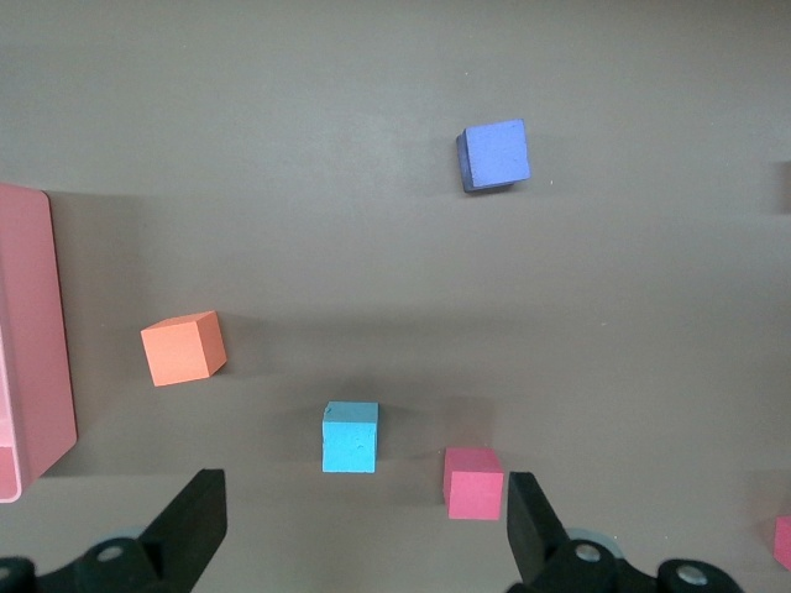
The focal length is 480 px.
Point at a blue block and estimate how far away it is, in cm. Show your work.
Pixel: (492, 148)
Opposite edges: (488, 124), (499, 186)
Span in the image = sqrt((499 - 488)^2 + (186 - 124)^2) = 63 px
Physical span ≈ 6.1 cm
Distance from the camera = focal length * physical span / span in the image = 480 * 6.1 / 63 = 46.5 cm
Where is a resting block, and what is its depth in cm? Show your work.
Pixel: (350, 423)
Opposite edges: (350, 402), (350, 472)
Span in the image = 472 - 402 = 70 px
Physical span ≈ 7.9 cm
Distance from the camera = focal length * physical span / span in the image = 480 * 7.9 / 70 = 54.2 cm
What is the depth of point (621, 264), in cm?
55.6
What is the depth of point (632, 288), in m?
0.56
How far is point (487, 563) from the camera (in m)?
0.62
